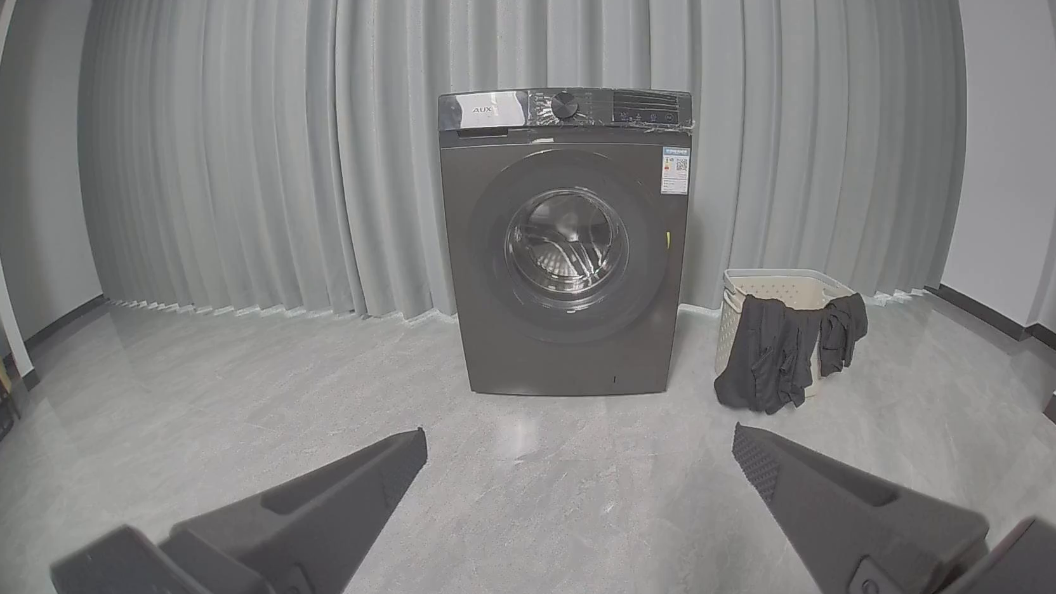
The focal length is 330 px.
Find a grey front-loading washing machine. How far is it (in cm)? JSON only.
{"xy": [562, 185], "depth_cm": 73.9}
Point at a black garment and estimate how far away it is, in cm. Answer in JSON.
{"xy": [765, 375], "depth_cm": 73.9}
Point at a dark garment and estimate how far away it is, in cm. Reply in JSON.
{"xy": [846, 320], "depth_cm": 72.9}
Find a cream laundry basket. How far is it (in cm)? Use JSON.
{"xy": [799, 287], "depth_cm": 98.5}
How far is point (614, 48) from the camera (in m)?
1.10
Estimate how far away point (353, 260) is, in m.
1.28
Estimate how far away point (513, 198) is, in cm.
74.9
